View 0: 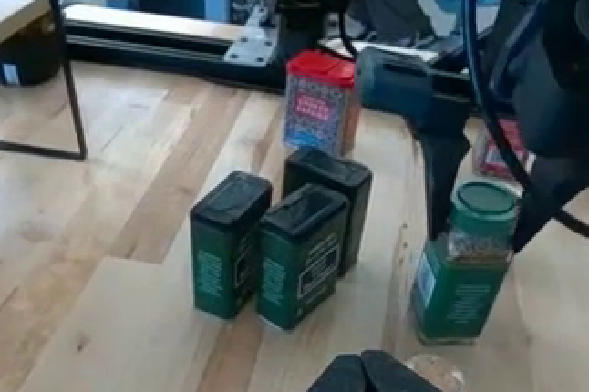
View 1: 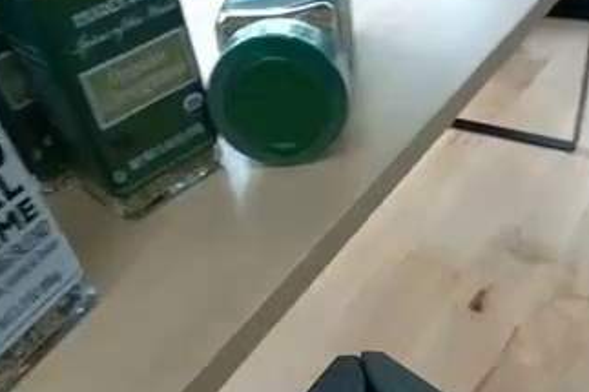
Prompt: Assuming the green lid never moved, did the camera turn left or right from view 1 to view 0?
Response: left

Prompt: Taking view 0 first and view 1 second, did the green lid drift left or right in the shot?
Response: left

